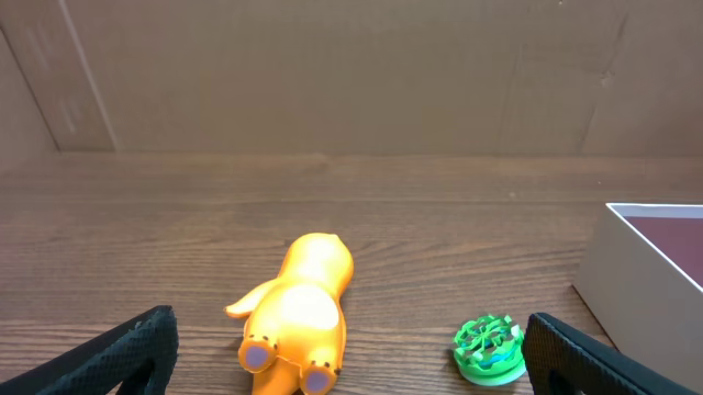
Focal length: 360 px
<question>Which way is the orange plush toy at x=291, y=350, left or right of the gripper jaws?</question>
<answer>To bring the tool in line with the orange plush toy at x=291, y=350, nudge it left.</answer>
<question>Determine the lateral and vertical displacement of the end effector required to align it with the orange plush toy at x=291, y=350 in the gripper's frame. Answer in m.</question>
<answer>The in-plane displacement from the gripper axis to the orange plush toy at x=291, y=350 amounts to 0.036 metres to the left and 0.100 metres down.</answer>
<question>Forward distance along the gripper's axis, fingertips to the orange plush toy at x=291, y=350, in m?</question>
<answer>Along where the gripper points, the separation between its tips and the orange plush toy at x=291, y=350 is 0.078 metres.</answer>
